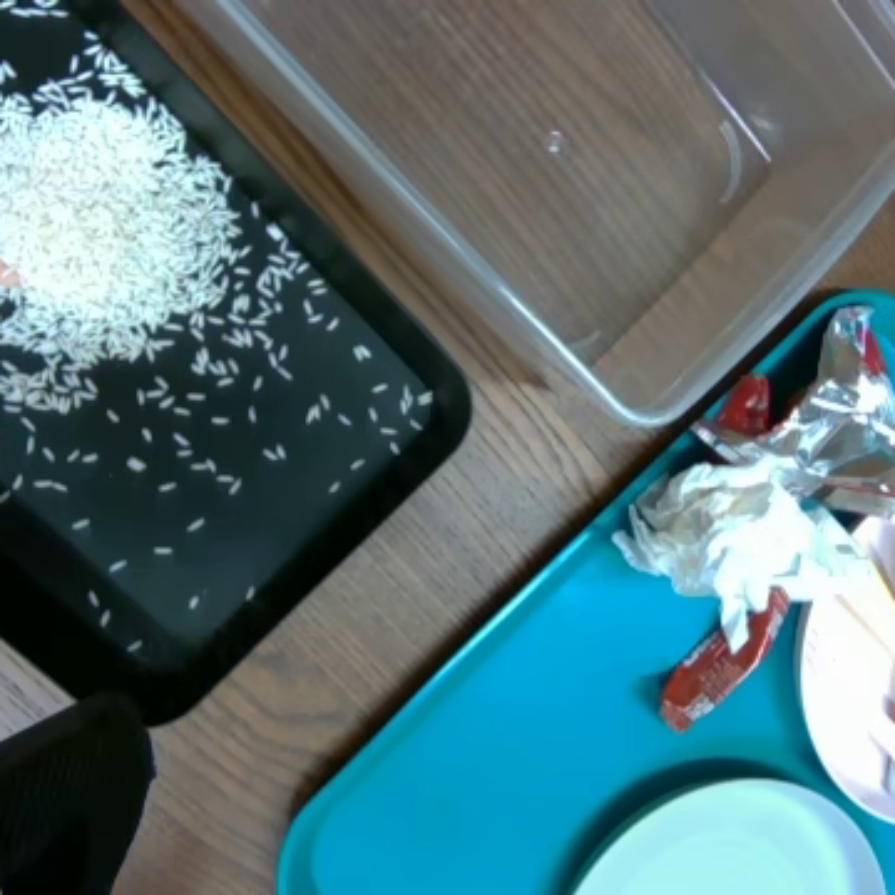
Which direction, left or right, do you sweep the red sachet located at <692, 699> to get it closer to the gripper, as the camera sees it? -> left
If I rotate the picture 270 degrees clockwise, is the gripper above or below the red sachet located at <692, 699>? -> below
